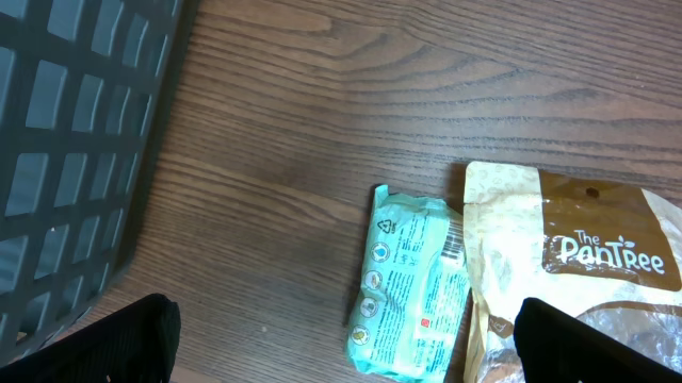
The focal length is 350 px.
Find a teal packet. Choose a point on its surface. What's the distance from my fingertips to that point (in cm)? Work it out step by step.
Where the fingertips would meet: pixel (338, 314), depth ~ 9.5 cm
Teal packet: pixel (408, 310), depth ~ 22.6 cm
Ahead = object depth - fingertip depth = 22.6 - 9.5 = 13.1 cm
Right of the fingertips ~ 4.4 cm
Down from the fingertips ~ 4.3 cm
Total distance = sqrt(ahead**2 + right**2 + down**2) = sqrt(13.1**2 + 4.4**2 + 4.3**2) = 14.5 cm
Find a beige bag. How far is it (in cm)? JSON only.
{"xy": [573, 239], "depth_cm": 19.8}
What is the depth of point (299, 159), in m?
0.25
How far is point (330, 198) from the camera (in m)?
0.25
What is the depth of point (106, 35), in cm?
15.3
